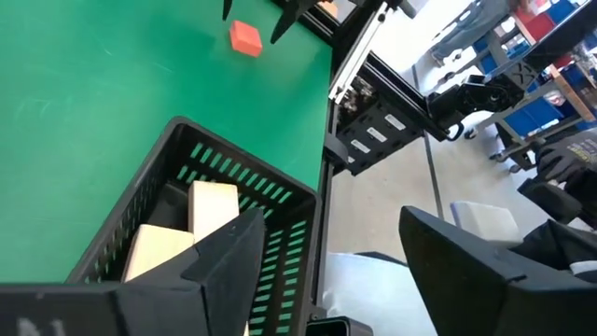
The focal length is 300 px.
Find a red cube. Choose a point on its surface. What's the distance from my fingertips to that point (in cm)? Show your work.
Where the fingertips would meet: at (329, 223), depth ~ 11.0 cm
Red cube: at (244, 37), depth ~ 32.3 cm
Forward = object depth - fingertip depth = 32.3 - 11.0 = 21.3 cm
Right of the fingertips ~ -7.0 cm
Down from the fingertips ~ -16.2 cm
Straight-line distance = sqrt(forward**2 + right**2 + down**2) = sqrt(21.3**2 + (-7.0)**2 + (-16.2)**2) = 27.7 cm
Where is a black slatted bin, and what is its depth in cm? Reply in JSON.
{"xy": [184, 186], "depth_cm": 21.1}
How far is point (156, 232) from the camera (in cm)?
16.1
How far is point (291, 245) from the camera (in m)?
0.204
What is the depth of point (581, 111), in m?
2.612
